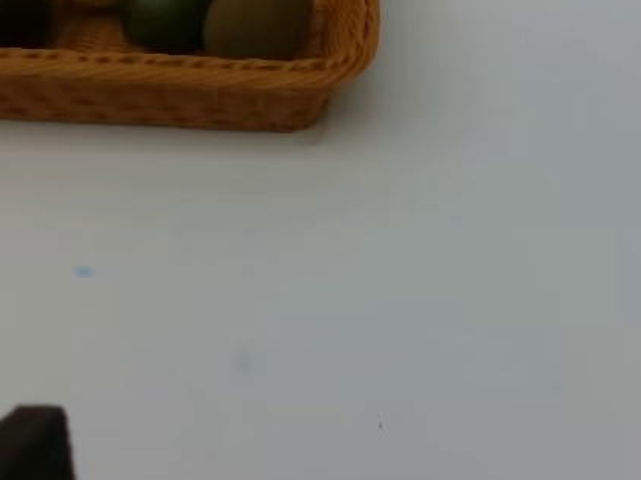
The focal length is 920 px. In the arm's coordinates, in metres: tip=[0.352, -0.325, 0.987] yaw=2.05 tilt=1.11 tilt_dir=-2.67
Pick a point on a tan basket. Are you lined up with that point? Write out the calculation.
Tan basket: at (94, 77)
Where the gripper would land if lowered vertically: below the picture
Error right in the picture ≈ -0.141 m
Error up in the picture ≈ 0.314 m
Picture right, in the arm's axes = (cos(yaw), sin(yaw)) = (cos(2.05), sin(2.05)) = (-0.461, 0.887)
Picture up, in the arm's axes = (-sin(yaw), cos(yaw)) = (-0.887, -0.461)
Move = error right × picture right + error up × picture up = -0.141 × (-0.461, 0.887) + 0.314 × (-0.887, -0.461) = (-0.214, -0.270) m
New position = tip + move = (0.352, -0.325) + (-0.214, -0.270) = (0.138, -0.595) m
Distance to move = √((-0.214)² + (-0.270)²) = 0.345 m
Lined up (within 0.02 m)? 0.345 ≥ 0.02, so no
